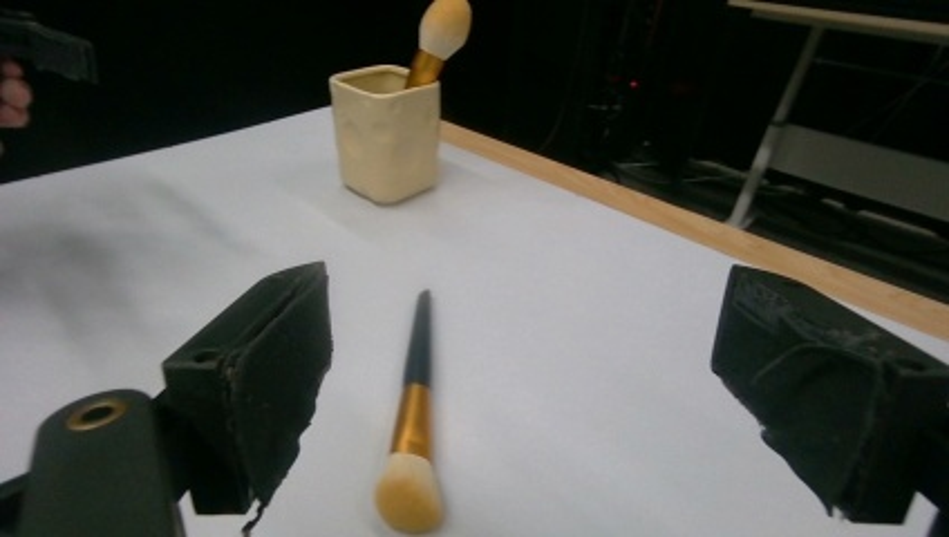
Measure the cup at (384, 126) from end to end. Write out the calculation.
Physical size ≈ 13.9 cm
Edges: (384, 66), (384, 202)
Size in the image = 202 - 66 = 136 px
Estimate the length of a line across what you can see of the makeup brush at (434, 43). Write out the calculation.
Physical size ≈ 3.5 cm
Edges: (419, 39), (458, 49)
Size in the image = sqrt((458 - 419)^2 + (49 - 39)^2) = 40 px
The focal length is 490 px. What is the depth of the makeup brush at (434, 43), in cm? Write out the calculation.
Depth = focal length * physical size / size in the image = 490 * 3.5 / 40 = 42.9 cm
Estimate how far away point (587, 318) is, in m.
0.359
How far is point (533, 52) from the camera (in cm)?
140.0
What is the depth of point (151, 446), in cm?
5.3
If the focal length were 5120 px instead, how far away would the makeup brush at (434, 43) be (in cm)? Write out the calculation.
Depth = focal length * physical size / size in the image = 5120 * 3.5 / 40 = 448.0 cm
